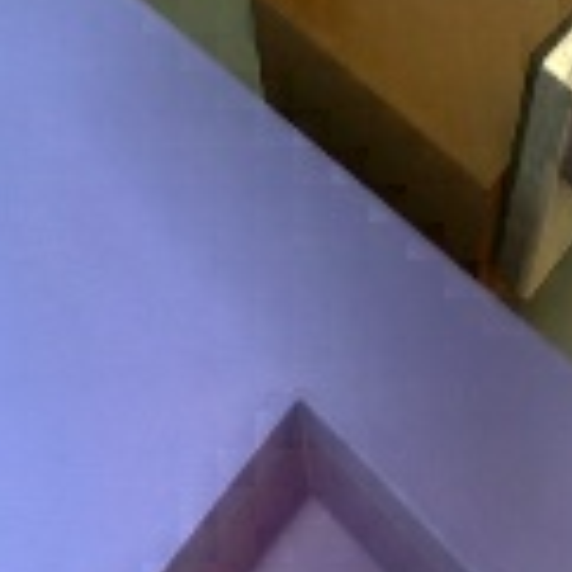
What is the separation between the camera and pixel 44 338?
9.4cm

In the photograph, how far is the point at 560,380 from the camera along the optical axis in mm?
83

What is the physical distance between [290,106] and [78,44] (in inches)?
2.53

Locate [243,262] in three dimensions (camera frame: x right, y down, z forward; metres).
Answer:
(-0.005, -0.002, 0.096)

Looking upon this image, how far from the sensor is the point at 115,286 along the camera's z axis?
0.316ft

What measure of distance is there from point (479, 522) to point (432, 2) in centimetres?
10.0

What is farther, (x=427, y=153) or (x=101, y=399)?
(x=427, y=153)

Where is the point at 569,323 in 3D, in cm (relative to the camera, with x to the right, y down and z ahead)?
(5.9, 0.6, 14.9)

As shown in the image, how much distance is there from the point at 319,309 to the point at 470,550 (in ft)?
0.09

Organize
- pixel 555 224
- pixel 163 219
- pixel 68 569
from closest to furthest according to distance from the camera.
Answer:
pixel 68 569 → pixel 163 219 → pixel 555 224

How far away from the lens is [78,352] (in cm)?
9.2

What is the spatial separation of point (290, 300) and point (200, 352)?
0.01m

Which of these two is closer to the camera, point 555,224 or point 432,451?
point 432,451

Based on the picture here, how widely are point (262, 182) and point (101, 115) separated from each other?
0.087 feet

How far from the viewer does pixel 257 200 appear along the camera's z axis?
0.329 ft

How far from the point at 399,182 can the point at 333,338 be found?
65 millimetres

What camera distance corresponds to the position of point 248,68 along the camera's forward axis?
0.19m

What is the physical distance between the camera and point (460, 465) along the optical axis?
80 millimetres

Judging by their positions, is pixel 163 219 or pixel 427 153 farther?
pixel 427 153

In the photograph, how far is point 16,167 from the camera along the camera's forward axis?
108 millimetres

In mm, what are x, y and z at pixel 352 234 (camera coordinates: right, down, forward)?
(9, -5, 96)

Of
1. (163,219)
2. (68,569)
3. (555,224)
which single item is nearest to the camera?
(68,569)

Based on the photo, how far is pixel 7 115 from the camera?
11.3 cm
